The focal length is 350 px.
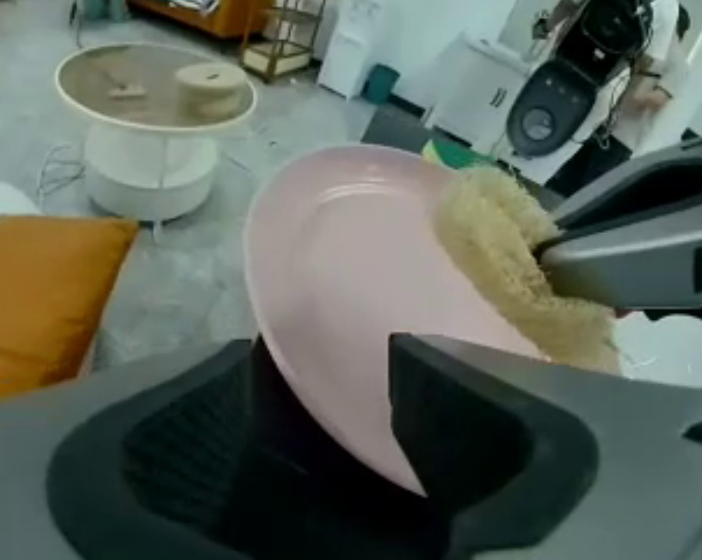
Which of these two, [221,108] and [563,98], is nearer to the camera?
[221,108]

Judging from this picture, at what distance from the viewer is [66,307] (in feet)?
1.43

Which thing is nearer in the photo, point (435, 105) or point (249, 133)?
point (249, 133)

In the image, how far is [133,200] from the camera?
892 mm

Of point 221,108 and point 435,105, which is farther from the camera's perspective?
point 435,105

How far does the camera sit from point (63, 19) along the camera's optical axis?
1.49 meters

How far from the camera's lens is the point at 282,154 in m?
1.53

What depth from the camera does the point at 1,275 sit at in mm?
413

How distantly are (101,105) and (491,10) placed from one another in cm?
254.8

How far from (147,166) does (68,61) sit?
1.301ft

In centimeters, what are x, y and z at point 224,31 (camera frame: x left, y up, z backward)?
(85.5, 164.9, -185.1)

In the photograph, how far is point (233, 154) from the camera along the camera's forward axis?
4.544 ft

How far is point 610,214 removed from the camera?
133 millimetres

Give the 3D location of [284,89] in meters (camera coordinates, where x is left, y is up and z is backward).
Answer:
(0.423, 1.225, -2.003)

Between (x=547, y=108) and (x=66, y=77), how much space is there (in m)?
1.77

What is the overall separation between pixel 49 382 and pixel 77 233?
0.883 feet

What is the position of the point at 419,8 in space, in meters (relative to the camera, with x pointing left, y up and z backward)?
(-0.561, 1.922, -2.016)

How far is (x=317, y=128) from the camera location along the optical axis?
1808 millimetres

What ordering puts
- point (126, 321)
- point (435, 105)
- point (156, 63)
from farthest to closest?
point (435, 105) → point (156, 63) → point (126, 321)

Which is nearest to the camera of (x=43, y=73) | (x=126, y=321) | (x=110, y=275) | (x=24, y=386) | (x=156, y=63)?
(x=24, y=386)

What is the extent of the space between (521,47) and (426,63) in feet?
2.44

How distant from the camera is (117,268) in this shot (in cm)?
52.1

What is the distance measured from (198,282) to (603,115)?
1751mm
